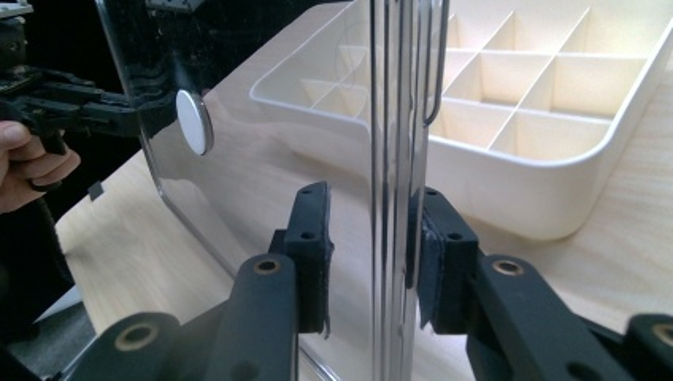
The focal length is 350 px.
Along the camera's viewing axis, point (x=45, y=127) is 0.27 meters out.
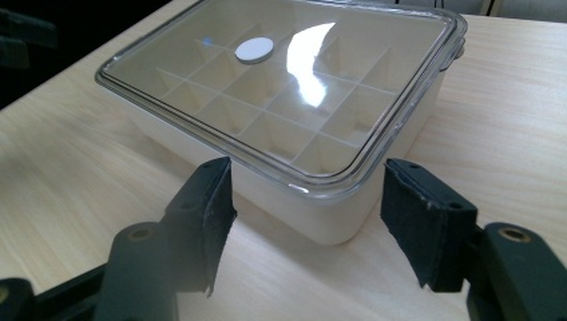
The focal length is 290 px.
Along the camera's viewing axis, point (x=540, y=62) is 0.29 meters out.
